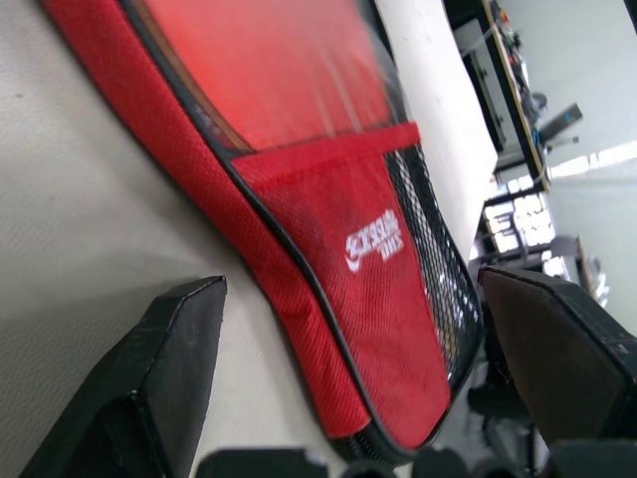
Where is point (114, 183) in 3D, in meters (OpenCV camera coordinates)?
(-0.049, -0.014, 0.094)

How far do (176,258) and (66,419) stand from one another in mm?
51

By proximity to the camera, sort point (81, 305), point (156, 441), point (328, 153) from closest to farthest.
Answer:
point (156, 441) → point (81, 305) → point (328, 153)

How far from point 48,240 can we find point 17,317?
0.054ft

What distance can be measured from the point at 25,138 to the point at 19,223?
0.060 feet

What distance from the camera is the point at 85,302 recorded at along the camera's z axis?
3.36 inches

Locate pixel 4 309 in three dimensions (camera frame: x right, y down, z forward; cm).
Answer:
(-6.0, 1.3, 7.4)

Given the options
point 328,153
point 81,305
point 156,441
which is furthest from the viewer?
point 328,153

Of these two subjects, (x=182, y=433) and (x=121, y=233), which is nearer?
(x=182, y=433)

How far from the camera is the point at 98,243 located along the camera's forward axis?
9.0cm

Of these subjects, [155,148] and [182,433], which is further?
[155,148]

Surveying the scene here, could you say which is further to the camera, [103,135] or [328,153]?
[328,153]

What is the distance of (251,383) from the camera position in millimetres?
112

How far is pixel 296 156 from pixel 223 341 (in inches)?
2.36

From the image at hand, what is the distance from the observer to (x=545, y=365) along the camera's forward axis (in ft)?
0.248

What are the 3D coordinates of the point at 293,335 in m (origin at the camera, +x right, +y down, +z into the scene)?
(-0.008, 0.029, 0.120)

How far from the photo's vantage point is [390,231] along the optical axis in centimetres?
16.5

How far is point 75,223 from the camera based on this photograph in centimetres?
8.7

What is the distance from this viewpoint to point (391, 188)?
0.579ft

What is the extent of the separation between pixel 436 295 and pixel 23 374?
0.165 meters

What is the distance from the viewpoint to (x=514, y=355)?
87 millimetres

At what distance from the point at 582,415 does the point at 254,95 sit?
11.3 centimetres

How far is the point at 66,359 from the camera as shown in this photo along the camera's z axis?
80 mm
